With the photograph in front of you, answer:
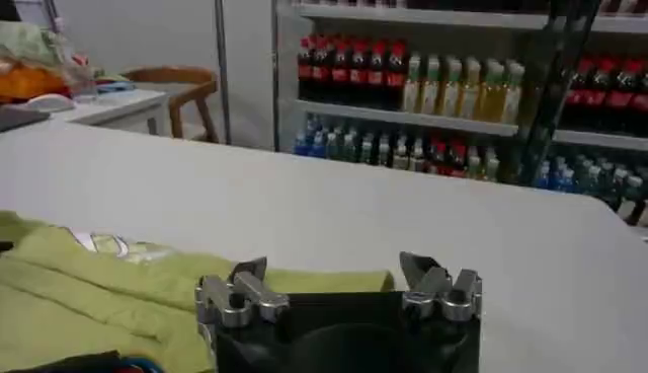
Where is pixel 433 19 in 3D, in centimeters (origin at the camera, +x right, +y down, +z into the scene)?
(36.5, -59.6, 114.7)

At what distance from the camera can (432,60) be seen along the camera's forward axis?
1256 millimetres

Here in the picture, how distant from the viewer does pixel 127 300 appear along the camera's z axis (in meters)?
0.341

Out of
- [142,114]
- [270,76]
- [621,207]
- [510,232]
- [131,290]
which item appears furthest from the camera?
[270,76]

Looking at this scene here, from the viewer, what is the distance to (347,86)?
1362 mm

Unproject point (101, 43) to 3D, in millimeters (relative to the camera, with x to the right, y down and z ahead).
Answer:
(-1521, -1006, 2228)

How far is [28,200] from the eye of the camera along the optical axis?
50.4 cm

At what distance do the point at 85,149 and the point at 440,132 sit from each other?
1.277 metres

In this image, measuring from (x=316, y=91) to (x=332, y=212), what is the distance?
101.3 centimetres

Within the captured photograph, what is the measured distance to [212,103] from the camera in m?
2.181

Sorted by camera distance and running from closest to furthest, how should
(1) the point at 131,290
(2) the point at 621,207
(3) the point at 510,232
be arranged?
(1) the point at 131,290, (3) the point at 510,232, (2) the point at 621,207

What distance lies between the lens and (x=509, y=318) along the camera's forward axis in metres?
0.341

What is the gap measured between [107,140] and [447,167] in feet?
3.777

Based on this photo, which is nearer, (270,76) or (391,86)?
(391,86)

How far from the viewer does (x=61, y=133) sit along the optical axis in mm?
775

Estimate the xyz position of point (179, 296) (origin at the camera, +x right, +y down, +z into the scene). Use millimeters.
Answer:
(-154, 107, 347)

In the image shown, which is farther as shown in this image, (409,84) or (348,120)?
(348,120)

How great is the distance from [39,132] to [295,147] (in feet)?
3.020

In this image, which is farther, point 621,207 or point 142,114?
point 621,207

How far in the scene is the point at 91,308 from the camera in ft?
1.075

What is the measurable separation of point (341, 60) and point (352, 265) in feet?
3.569

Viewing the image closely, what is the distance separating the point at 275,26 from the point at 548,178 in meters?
1.182

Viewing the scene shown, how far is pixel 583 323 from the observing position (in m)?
0.340
